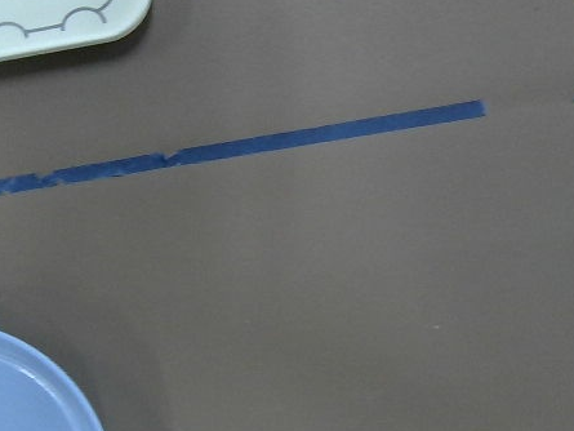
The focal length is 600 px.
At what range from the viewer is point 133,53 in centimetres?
36.4

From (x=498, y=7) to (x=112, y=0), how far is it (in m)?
0.230

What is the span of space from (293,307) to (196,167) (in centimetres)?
10.5

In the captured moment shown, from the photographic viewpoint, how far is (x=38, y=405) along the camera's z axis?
0.365 m

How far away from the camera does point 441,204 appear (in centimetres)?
36.0

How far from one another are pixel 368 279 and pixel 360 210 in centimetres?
4.2

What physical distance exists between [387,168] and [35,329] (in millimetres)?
241

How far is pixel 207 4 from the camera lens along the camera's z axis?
14.25 inches

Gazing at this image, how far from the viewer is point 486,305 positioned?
360 millimetres

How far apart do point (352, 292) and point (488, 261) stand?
0.270ft

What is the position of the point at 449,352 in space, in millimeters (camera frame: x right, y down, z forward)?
(98, 83, 361)

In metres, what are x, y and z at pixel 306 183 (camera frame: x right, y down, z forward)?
(0.012, -0.019, 0.362)

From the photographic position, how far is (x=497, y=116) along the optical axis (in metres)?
0.358

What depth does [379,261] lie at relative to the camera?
362 millimetres

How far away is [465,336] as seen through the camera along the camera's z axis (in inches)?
14.21

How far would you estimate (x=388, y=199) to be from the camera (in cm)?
36.1

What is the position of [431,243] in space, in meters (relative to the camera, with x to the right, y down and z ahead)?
(0.086, 0.017, 0.361)

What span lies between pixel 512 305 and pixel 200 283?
188 millimetres
